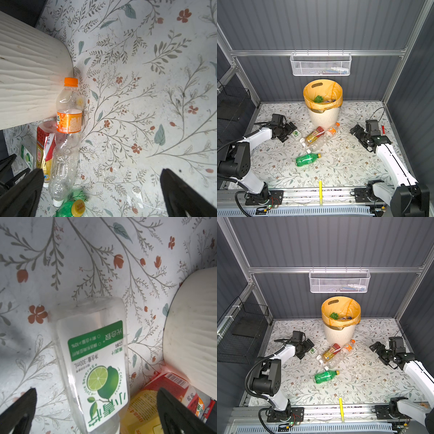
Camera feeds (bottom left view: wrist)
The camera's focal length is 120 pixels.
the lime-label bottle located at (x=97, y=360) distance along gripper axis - 2 cm.
